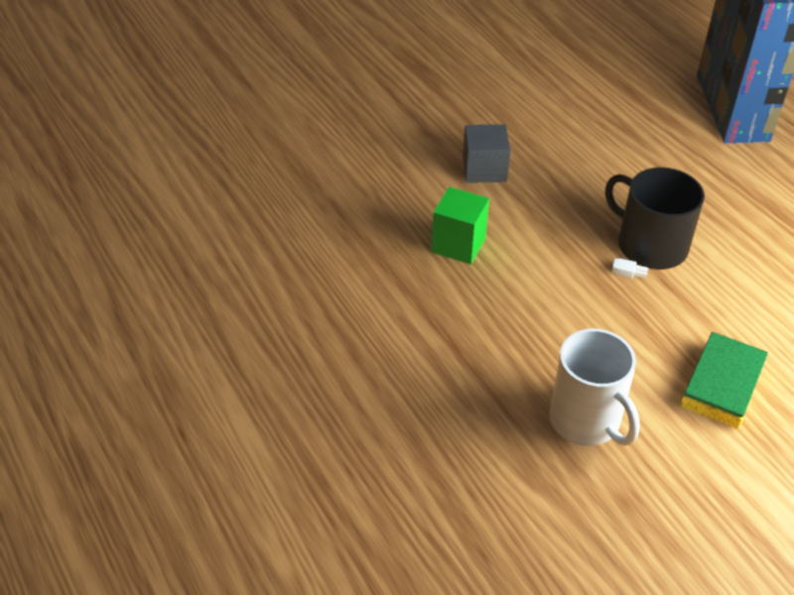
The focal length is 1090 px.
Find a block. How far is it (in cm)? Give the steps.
Position in the image: (460, 225)
Edge pixels: (449, 257), (468, 192)
Span in the image = sqrt((468 - 449)^2 + (257 - 192)^2) = 68 px
Physical span ≈ 8.2 cm
Depth = focal length * physical span / span in the image = 1090 * 8.2 / 68 = 131.4 cm
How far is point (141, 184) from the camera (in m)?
1.43
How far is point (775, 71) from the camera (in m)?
1.42
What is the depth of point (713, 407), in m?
1.17
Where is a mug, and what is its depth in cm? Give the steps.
Position in the image: (592, 403)
Edge pixels: (594, 329), (594, 444)
Span in the image = 444 - 329 = 115 px
Physical span ≈ 12.2 cm
Depth = focal length * physical span / span in the image = 1090 * 12.2 / 115 = 115.6 cm
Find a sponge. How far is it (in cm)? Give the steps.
Position in the image: (725, 380)
Edge pixels: (695, 367), (753, 390)
Span in the image = sqrt((753 - 695)^2 + (390 - 367)^2) = 62 px
Physical span ≈ 6.5 cm
Depth = focal length * physical span / span in the image = 1090 * 6.5 / 62 = 114.3 cm
